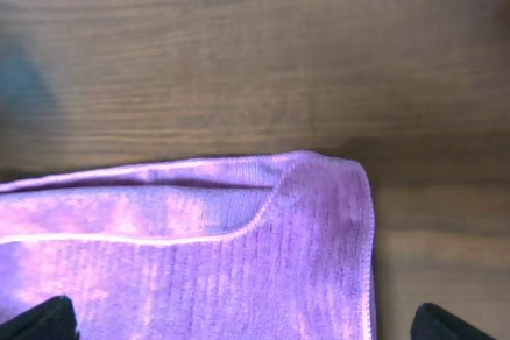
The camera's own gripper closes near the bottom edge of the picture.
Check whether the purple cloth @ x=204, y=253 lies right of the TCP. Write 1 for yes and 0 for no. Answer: 0
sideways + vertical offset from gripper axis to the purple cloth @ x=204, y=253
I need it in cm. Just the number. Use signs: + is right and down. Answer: [-2.4, 6.0]
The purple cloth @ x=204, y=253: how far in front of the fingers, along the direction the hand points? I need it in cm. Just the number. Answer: 12.6
